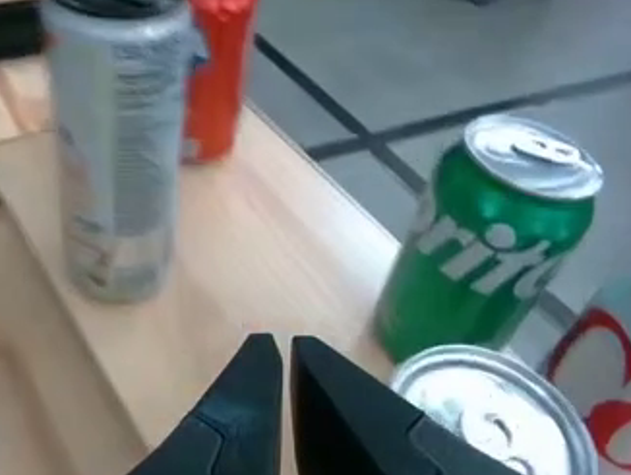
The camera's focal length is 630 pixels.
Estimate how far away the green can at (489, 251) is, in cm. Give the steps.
Actual span ≈ 6.0 cm
Edge pixels: (416, 215), (548, 281)
Apparent span = √((548 − 416)² + (281 − 215)²) = 148 px
Distance from the camera = focal length × actual span ÷ apparent span = 630 × 6.0 ÷ 148 = 25.5 cm
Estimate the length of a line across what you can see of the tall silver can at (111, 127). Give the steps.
Actual span ≈ 5.1 cm
Edge pixels: (58, 133), (182, 121)
Apparent span = √((182 − 58)² + (133 − 121)²) = 125 px
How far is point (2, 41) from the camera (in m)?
0.564
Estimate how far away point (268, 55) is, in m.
2.387
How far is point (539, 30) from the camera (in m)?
2.853
